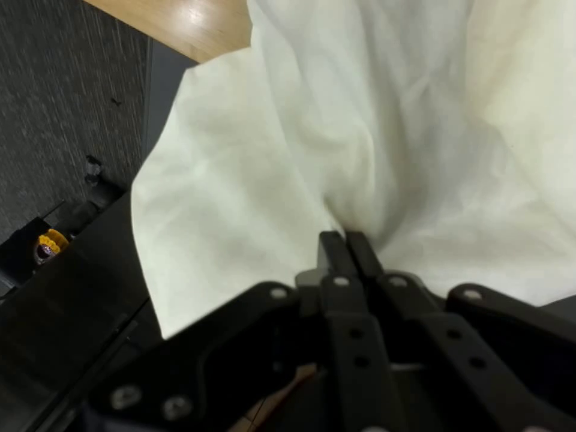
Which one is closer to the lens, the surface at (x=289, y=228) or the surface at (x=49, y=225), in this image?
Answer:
surface at (x=289, y=228)
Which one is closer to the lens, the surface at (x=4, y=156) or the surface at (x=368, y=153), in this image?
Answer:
surface at (x=368, y=153)
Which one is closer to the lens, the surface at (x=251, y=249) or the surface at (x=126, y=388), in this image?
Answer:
surface at (x=126, y=388)
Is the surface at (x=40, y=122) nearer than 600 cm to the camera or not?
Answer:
Yes
